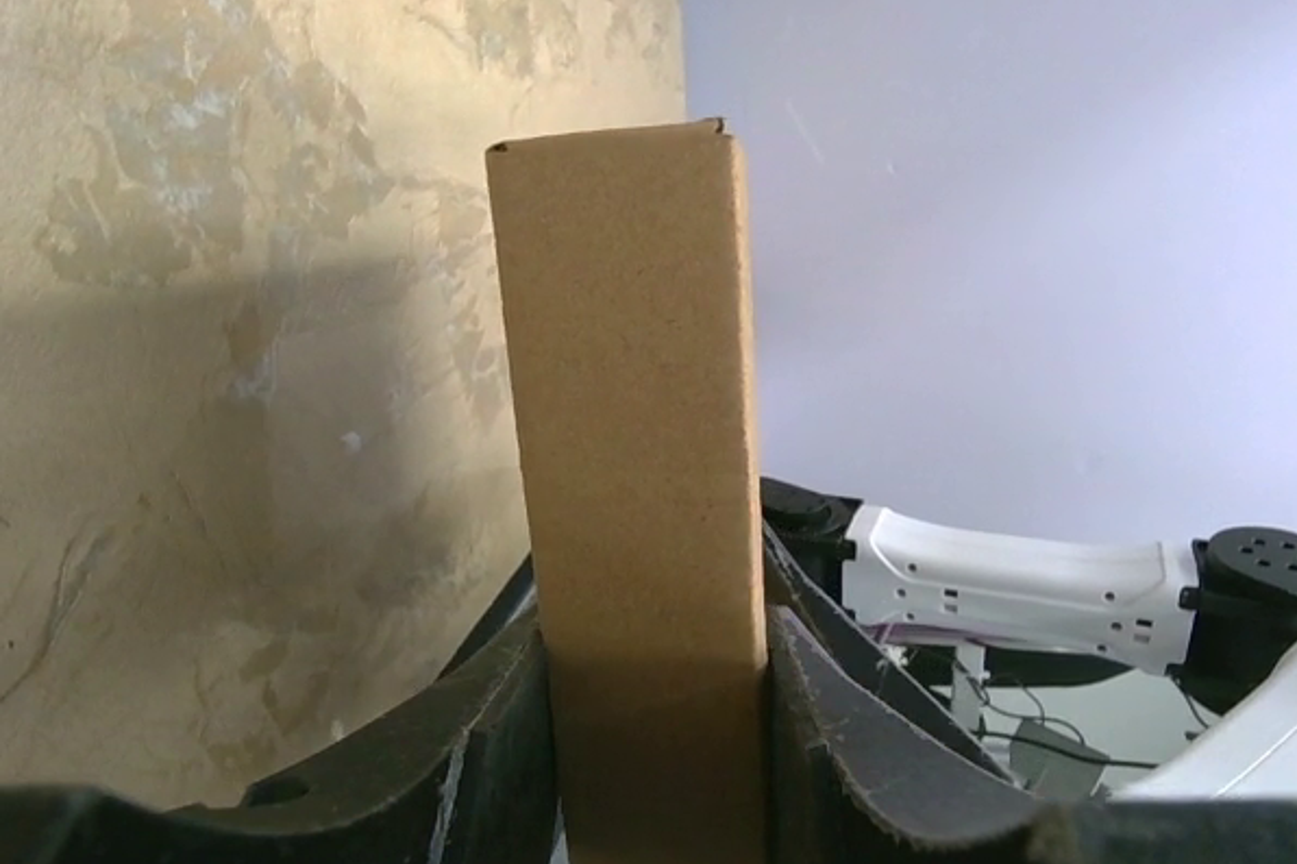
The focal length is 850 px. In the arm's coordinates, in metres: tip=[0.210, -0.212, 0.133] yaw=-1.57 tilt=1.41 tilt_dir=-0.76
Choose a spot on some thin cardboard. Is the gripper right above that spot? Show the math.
Thin cardboard: pixel (621, 225)
Where the gripper would land: (61, 579)
Error right in the image ≈ -0.044 m (measured parallel to the ground, though from here the point appears right of the landing spot)
Error up in the image ≈ 0.056 m
Image right, in the arm's axes = (cos(yaw), sin(yaw)) = (cos(-1.57), sin(-1.57)) = (0.001, -1.000)
Image up, in the arm's axes = (-sin(yaw), cos(yaw)) = (1.000, 0.001)
Move = error right × image right + error up × image up = -0.044 × (0.001, -1.000) + 0.056 × (1.000, 0.001) = (0.056, 0.044) m
Target = tip + move = (0.210, -0.212) + (0.056, 0.044) = (0.266, -0.168) m
Length of the move = √(0.056² + 0.044²) = 0.071 m
Lined up (within 0.02 m)? 0.071 ≥ 0.02, so no
